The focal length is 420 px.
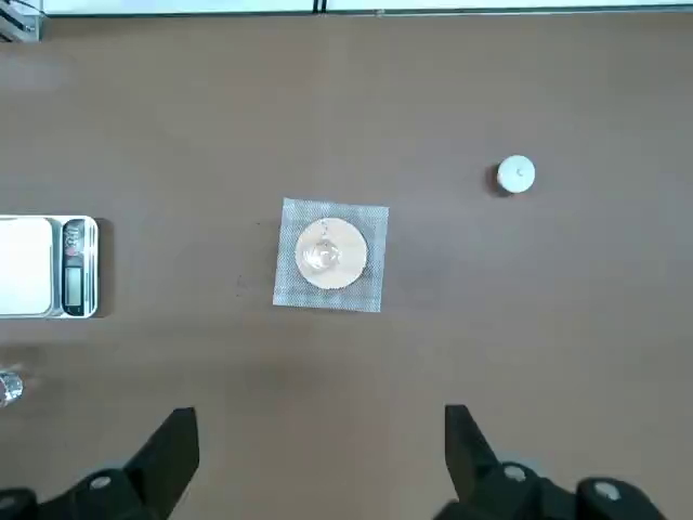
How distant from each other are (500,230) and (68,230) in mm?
630

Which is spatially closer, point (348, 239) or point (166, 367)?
point (348, 239)

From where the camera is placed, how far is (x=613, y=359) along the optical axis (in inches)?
24.17

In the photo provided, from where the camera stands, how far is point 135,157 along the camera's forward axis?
2.045 feet

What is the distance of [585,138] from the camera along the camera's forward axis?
2.025 feet

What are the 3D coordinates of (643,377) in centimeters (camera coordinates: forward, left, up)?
(61.3, -43.6, -17.1)

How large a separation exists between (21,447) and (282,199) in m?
0.54

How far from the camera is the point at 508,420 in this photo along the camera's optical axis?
615 mm

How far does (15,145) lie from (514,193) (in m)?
0.75

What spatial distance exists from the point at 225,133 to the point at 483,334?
0.48 meters

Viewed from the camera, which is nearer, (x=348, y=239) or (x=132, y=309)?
(x=348, y=239)

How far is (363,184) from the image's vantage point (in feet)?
2.03

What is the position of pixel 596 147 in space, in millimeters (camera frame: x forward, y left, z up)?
(617, -368, 169)

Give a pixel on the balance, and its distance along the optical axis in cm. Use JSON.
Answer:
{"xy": [49, 268], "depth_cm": 58.9}

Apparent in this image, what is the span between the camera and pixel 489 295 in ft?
2.02

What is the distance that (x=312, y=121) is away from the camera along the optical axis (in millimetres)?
622

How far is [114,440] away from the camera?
620 millimetres
